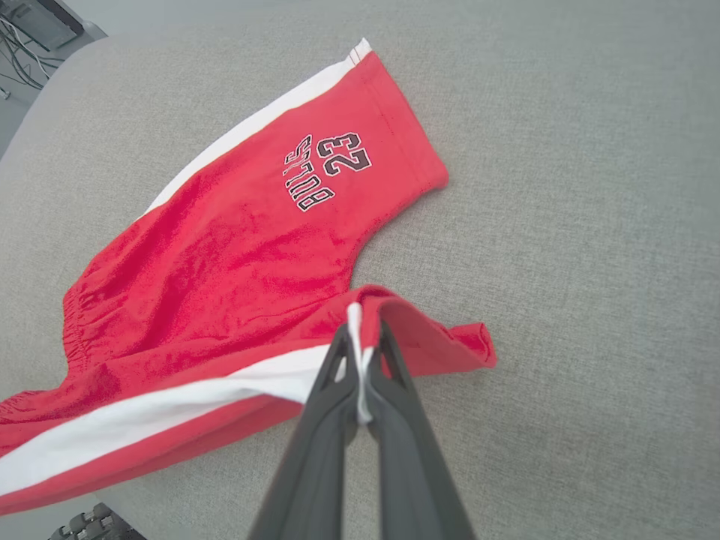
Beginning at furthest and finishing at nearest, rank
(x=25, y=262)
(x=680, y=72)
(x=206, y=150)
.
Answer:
(x=25, y=262), (x=206, y=150), (x=680, y=72)

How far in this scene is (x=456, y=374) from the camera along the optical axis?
195mm

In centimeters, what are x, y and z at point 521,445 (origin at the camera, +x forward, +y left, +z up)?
(17.4, -7.9, -8.6)

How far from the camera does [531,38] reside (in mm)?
267

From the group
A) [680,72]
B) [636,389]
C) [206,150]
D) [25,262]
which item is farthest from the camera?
[25,262]

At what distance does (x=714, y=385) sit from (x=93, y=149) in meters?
0.561

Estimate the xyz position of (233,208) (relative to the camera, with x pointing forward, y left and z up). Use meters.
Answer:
(0.270, 0.091, 0.044)

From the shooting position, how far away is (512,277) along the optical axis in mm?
204

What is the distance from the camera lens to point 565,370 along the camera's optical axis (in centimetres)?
17.9

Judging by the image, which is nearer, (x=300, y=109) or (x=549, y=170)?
(x=549, y=170)

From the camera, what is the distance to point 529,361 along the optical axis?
0.186 metres

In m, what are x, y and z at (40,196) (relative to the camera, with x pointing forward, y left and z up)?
(0.433, 0.377, 0.087)

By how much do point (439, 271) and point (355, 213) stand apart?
0.223ft

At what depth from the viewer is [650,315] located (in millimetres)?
175

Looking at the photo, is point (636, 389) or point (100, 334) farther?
point (100, 334)

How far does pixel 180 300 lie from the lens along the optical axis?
265 mm

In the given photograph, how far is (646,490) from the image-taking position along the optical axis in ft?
0.497

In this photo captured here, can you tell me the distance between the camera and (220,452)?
0.790ft

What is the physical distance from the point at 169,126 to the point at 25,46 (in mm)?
1337

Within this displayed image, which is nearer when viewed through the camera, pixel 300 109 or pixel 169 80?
pixel 300 109

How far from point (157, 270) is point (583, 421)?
0.956 feet

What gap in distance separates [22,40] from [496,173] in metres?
1.635

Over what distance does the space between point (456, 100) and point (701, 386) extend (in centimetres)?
21.7
